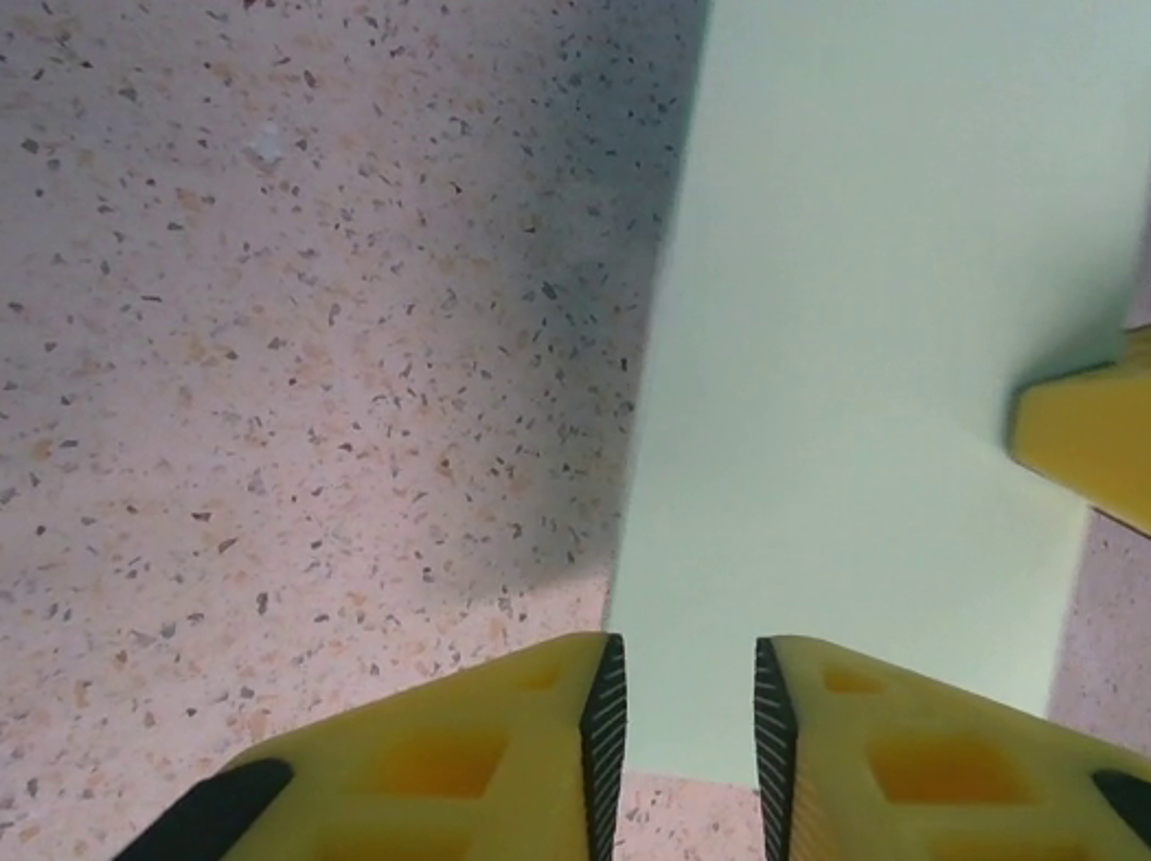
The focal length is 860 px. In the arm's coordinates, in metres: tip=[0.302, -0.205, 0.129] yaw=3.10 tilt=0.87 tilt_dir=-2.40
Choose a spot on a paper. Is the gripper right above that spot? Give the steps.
Paper: pixel (921, 231)
Where the gripper would land: (343, 557)
Error right in the image: about 0.076 m
Error up in the image: about 0.066 m
Image right, in the arm's axes = (cos(yaw), sin(yaw)) = (cos(3.10), sin(3.10)) = (-0.999, 0.042)
Image up, in the arm's axes = (-sin(yaw), cos(yaw)) = (-0.042, -0.999)
Move = error right * image right + error up * image up = 0.076 * (-0.999, 0.042) + 0.066 * (-0.042, -0.999) = (-0.079, -0.063) m
Goal = tip + move = (0.302, -0.205) + (-0.079, -0.063) = (0.223, -0.268) m
Distance to move = sqrt((-0.079)^2 + (-0.063)^2) = 0.101 m
Lined up (within 0.02 m)? 0.101 >= 0.02, so no
